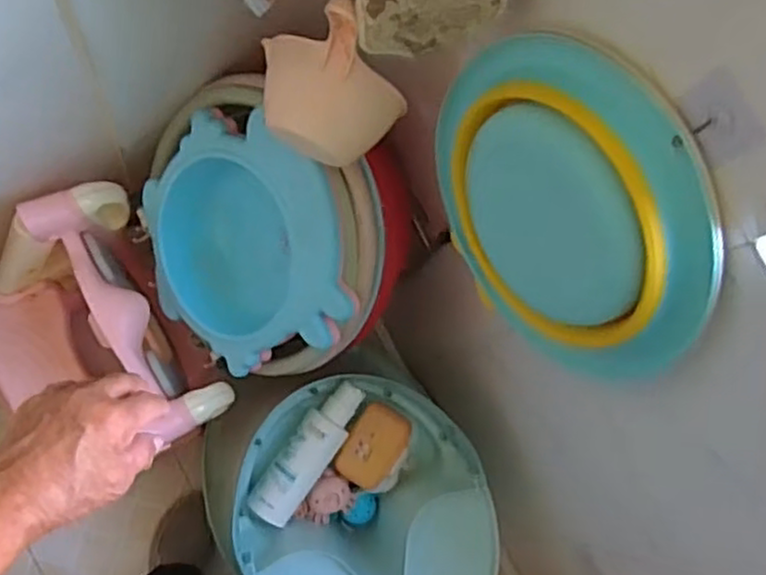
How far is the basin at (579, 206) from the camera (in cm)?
64.6
